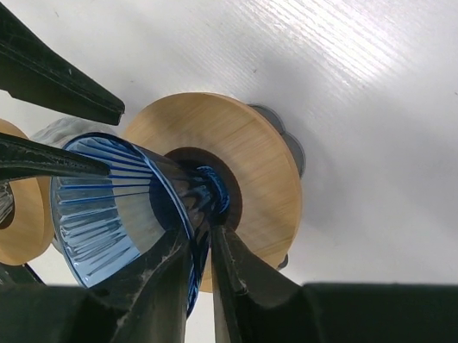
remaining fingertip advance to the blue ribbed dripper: 1.0 inches
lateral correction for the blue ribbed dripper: left by 2.0 inches
